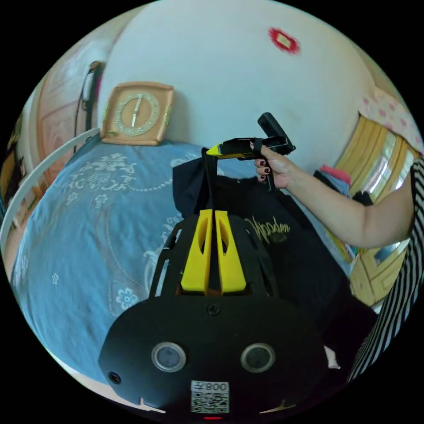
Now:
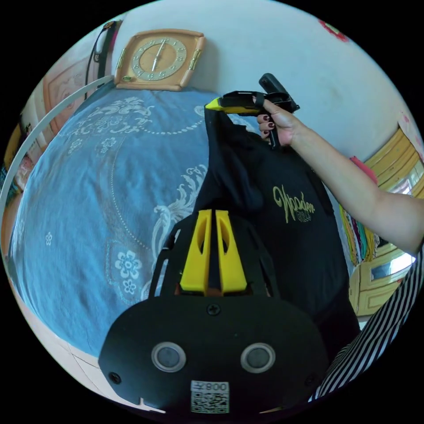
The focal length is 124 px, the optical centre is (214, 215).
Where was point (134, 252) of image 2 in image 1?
[131, 289]
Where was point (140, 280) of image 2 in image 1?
hidden
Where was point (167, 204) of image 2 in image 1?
[154, 249]
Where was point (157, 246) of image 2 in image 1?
[149, 282]
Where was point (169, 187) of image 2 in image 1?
[154, 236]
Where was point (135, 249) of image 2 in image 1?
[132, 286]
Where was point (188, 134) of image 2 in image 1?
[166, 188]
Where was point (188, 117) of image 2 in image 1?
[166, 172]
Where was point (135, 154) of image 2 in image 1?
[125, 210]
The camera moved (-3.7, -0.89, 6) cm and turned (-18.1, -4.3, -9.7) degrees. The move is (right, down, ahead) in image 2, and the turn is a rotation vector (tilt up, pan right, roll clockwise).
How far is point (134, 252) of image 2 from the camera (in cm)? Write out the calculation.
Match in image 1: (131, 289)
Lens distortion: too large to triangulate
Depth by eye ≈ 17.1 cm
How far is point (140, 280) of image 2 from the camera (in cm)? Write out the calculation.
Match in image 1: hidden, so can't triangulate
Depth by eye ≈ 15.8 cm
